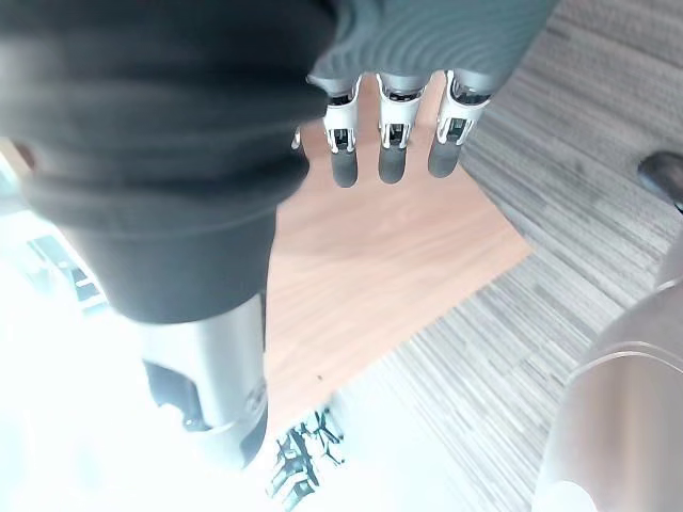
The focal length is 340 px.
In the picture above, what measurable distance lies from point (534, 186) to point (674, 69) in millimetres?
345

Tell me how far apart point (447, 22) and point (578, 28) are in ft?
2.360

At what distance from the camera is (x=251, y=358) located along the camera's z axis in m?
0.116

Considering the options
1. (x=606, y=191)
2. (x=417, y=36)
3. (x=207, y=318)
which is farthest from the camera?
(x=606, y=191)

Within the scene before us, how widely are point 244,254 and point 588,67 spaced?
30.41 inches

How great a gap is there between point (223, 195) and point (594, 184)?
0.884 m

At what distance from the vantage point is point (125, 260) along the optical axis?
0.266 feet

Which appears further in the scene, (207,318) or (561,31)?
(561,31)

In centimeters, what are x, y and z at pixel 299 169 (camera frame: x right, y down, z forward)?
(-0.7, -2.6, 8.6)

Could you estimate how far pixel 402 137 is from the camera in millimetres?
163

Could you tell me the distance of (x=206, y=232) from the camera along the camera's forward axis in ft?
0.264

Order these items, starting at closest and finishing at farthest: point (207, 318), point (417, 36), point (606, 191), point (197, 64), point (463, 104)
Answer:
point (197, 64)
point (417, 36)
point (207, 318)
point (463, 104)
point (606, 191)

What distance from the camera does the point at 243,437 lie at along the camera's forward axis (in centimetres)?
13.1

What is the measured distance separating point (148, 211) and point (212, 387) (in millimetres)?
69

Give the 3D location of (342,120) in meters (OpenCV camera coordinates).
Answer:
(0.007, -0.067, 0.148)

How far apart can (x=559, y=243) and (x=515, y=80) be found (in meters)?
0.436

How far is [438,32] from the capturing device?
0.240ft

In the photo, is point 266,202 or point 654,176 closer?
point 266,202

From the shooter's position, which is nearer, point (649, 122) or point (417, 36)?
point (417, 36)

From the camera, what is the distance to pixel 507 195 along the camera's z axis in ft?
2.995

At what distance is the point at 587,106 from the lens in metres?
0.624

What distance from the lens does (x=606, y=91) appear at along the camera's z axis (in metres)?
0.585

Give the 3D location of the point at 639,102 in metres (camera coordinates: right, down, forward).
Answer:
(0.529, -0.286, 0.560)
